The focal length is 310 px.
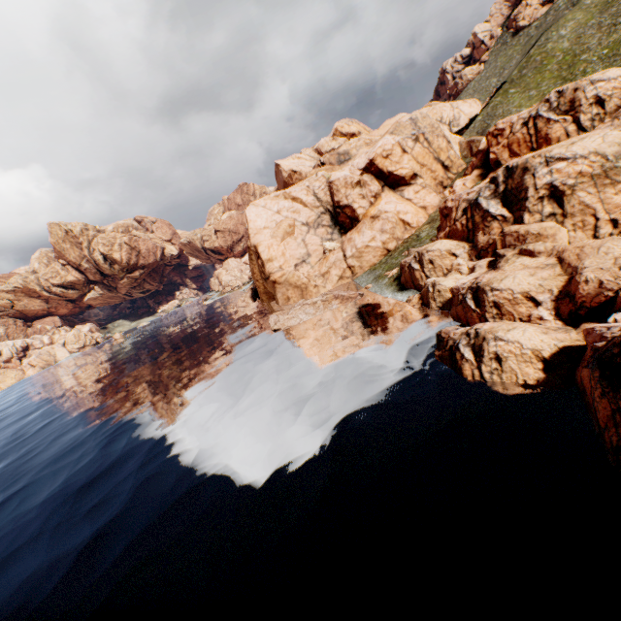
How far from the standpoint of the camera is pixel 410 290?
34.0 metres

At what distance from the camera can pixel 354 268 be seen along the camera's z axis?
52500 millimetres

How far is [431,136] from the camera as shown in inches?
2302

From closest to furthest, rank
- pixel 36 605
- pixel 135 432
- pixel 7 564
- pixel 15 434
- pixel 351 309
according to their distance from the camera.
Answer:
1. pixel 36 605
2. pixel 7 564
3. pixel 135 432
4. pixel 351 309
5. pixel 15 434

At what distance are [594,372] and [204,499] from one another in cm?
1819

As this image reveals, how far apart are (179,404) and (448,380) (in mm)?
24485

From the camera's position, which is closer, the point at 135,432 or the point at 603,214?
the point at 603,214

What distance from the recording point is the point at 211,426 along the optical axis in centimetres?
2336

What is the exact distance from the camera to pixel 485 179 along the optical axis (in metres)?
50.2

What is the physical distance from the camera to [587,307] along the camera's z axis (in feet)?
52.4

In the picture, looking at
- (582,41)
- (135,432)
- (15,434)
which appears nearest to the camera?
(135,432)

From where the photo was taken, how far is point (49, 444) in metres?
33.2

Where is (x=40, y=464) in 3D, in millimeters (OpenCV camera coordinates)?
(-25348, 14426, 29125)

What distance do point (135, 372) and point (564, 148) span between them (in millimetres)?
58609

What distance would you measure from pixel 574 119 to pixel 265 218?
4784 centimetres

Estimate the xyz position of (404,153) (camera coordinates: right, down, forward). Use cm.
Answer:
(1729, -2894, 5734)

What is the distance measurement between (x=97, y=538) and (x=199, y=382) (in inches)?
693

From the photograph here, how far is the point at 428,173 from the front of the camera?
58594 millimetres

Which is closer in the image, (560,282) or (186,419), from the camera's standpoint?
(560,282)

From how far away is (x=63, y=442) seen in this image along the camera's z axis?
32062 millimetres

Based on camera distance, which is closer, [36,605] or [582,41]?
[36,605]

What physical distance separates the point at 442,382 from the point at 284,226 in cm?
4824

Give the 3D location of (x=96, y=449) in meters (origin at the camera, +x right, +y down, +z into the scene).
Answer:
(-18.81, 12.24, 27.30)
